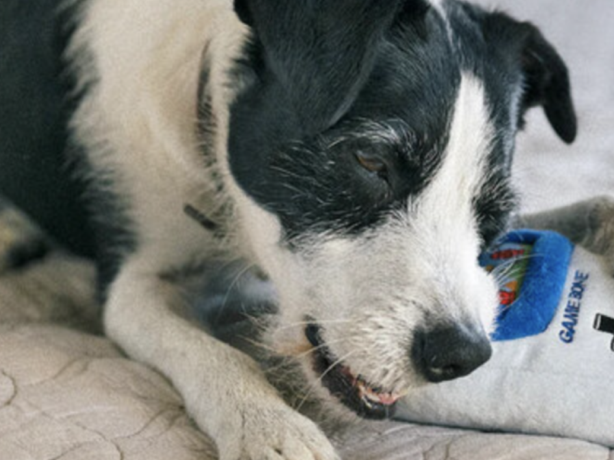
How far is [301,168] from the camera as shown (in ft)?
3.90

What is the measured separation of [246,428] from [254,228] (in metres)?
0.25

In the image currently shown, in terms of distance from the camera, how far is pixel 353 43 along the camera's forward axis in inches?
44.5

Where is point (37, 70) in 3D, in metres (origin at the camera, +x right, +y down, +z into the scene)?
(-0.30, -0.18, 1.52)

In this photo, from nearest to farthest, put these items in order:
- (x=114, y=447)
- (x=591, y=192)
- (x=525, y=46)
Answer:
1. (x=114, y=447)
2. (x=525, y=46)
3. (x=591, y=192)

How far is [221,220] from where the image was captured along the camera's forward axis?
138 cm

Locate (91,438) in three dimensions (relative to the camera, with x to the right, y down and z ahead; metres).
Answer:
(-0.17, 0.16, 1.07)

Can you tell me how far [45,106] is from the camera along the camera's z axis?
4.97ft

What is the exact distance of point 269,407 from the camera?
112 centimetres

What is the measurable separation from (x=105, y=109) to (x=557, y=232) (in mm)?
495

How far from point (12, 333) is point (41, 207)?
1.03ft

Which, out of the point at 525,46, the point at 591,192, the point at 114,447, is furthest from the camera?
the point at 591,192

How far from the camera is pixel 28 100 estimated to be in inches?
60.3

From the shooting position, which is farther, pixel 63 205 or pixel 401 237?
pixel 63 205

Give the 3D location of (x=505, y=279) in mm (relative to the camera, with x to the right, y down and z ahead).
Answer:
(178, 44, 1206)

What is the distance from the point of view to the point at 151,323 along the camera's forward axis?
4.25 ft

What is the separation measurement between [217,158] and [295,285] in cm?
18

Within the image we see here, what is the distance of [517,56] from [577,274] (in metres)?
0.23

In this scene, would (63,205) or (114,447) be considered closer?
(114,447)

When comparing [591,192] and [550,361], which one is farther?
[591,192]

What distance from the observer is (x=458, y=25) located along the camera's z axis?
1252 millimetres

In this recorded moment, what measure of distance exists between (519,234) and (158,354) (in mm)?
356

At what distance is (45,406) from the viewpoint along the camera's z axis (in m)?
1.12
